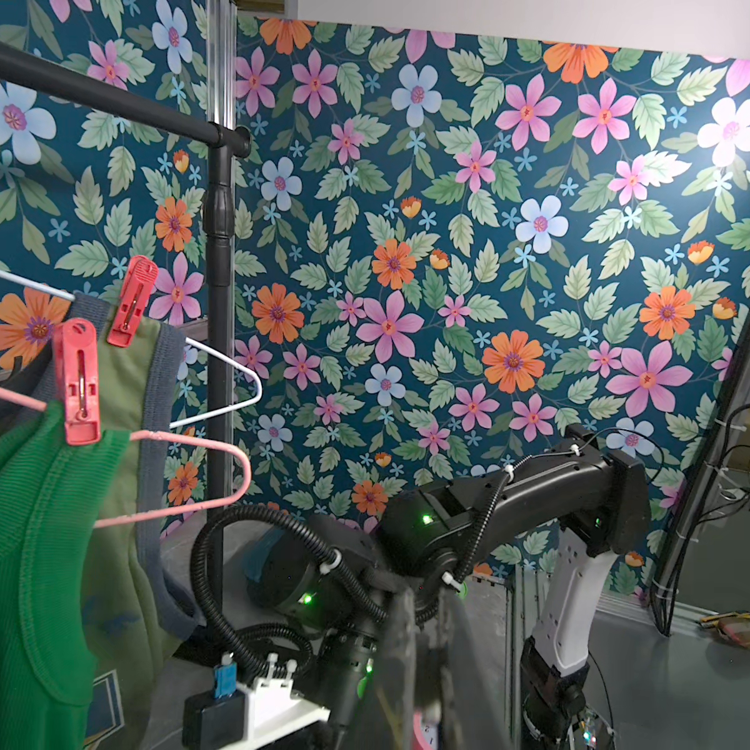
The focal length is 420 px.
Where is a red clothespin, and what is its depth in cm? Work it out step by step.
Location: (143, 269)
Opposite edges: (118, 346), (147, 258)
Span in the image = sqrt((147 - 118)^2 + (346 - 258)^2) = 93 px
Physical span ≈ 5.8 cm
Depth = focal length * physical span / span in the image = 420 * 5.8 / 93 = 26.2 cm
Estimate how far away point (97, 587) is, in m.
0.296
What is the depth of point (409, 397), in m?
0.900
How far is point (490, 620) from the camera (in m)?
0.818
